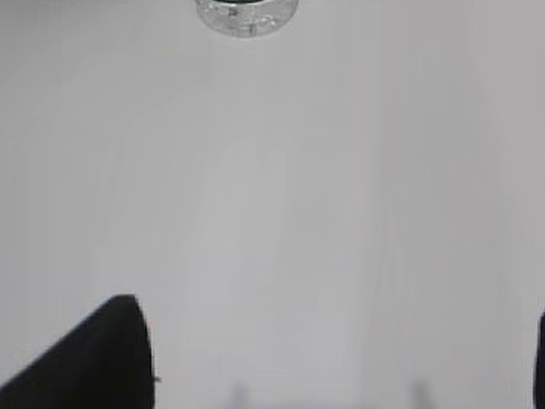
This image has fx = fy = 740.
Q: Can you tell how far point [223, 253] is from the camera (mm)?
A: 312 mm
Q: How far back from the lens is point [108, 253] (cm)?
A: 31.8 cm
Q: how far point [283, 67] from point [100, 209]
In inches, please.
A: 4.5 in
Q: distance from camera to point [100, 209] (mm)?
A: 331 mm
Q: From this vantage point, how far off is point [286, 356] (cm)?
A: 28.2 cm
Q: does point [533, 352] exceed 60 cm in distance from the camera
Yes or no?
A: no
